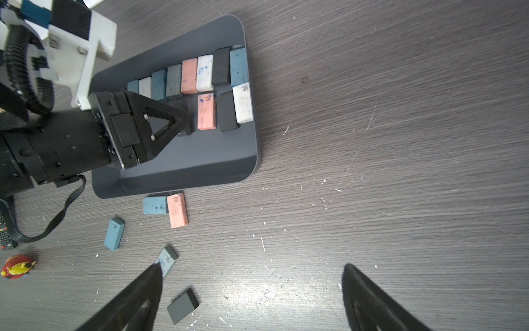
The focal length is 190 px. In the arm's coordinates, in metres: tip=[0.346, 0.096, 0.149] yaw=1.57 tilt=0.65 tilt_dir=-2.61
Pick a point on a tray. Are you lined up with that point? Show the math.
Tray: pixel (186, 166)
Spot straight below the gripper: (298, 221)
Offset right in the image ≈ -0.162 m
Offset up in the image ≈ 0.065 m
Image right, in the arm's axes = (cos(yaw), sin(yaw)) = (cos(1.57), sin(1.57)) = (0.001, 1.000)
Image up, in the arm's axes = (-sin(yaw), cos(yaw)) = (-1.000, 0.001)
Move = offset right × image right + offset up × image up = -0.162 × (0.001, 1.000) + 0.065 × (-1.000, 0.001) = (-0.065, -0.162) m
Goal = tip + move = (0.346, 0.096) + (-0.065, -0.162) = (0.281, -0.066) m
Length of the move = √((-0.065)² + (-0.162)²) = 0.175 m
Lined up (within 0.02 m)? 0.175 ≥ 0.02, so no
